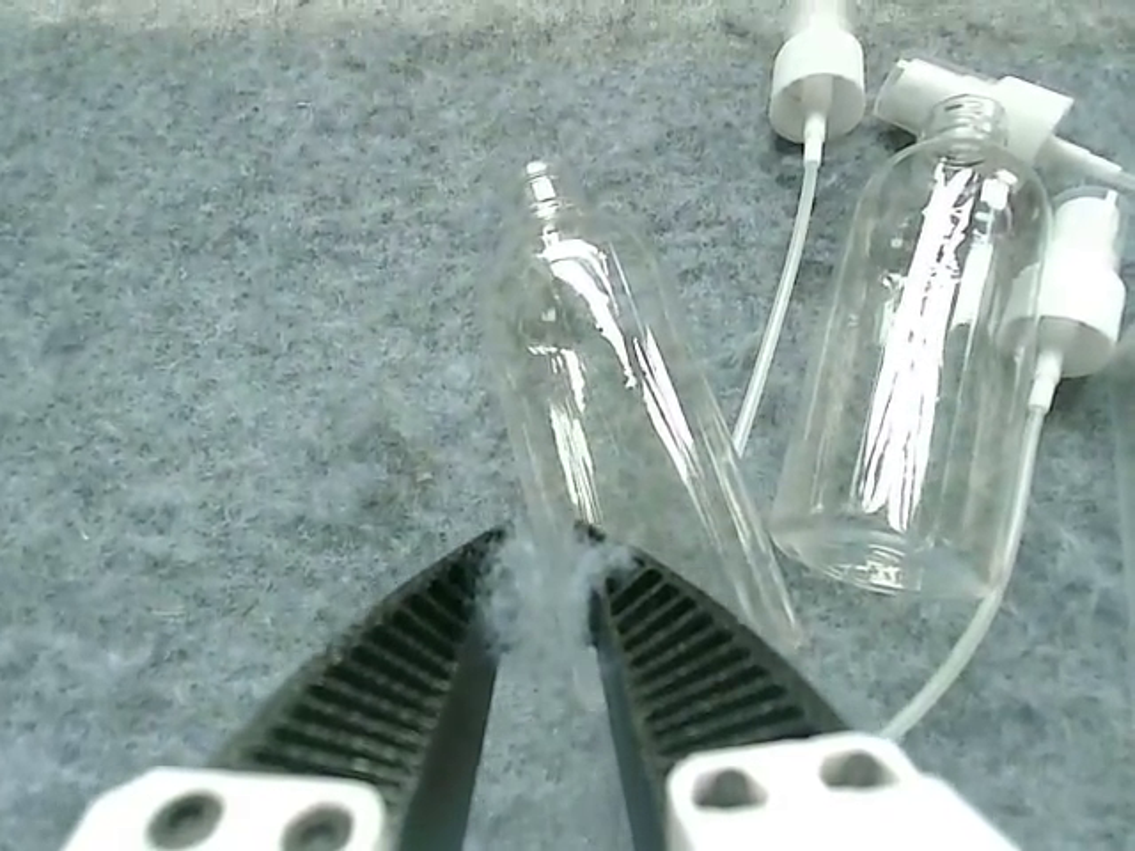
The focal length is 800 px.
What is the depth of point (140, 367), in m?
0.188
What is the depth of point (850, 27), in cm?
22.5
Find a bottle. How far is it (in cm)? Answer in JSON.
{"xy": [892, 504], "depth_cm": 15.6}
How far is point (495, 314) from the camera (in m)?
0.193
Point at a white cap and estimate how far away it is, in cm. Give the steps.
Pixel: (821, 48)
Opposite edges: (774, 71), (862, 71)
Apparent size = 862 − 774 = 88 px
Actual size ≈ 2.1 cm
Distance from the camera = focal length × actual size ÷ apparent size = 800 × 2.1 ÷ 88 = 19.1 cm
